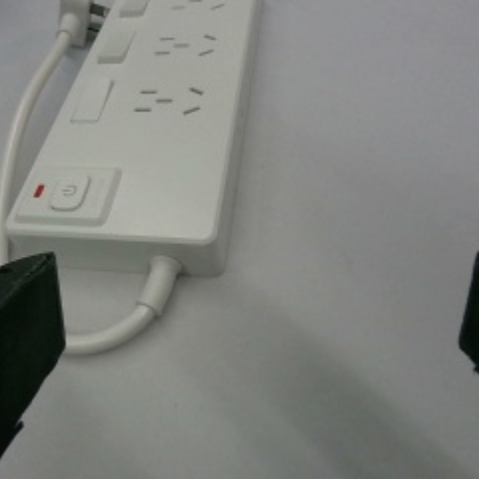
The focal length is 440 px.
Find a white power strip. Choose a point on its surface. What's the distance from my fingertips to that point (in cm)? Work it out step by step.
Where the fingertips would meet: pixel (255, 264), depth ≈ 11.2 cm
White power strip: pixel (126, 198), depth ≈ 17.1 cm
Ahead = object depth − fingertip depth = 17.1 − 11.2 = 5.9 cm
Right of the fingertips ≈ -4.6 cm
Down from the fingertips ≈ -2.2 cm
Total distance = √(ahead² + right² + down²) = √(5.9² + (-4.6)² + (-2.2)²) = 7.8 cm
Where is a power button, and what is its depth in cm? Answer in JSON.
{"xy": [70, 190], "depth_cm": 17.2}
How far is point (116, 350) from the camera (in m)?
0.162
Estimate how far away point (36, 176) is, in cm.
18.0
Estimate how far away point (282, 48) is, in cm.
25.6
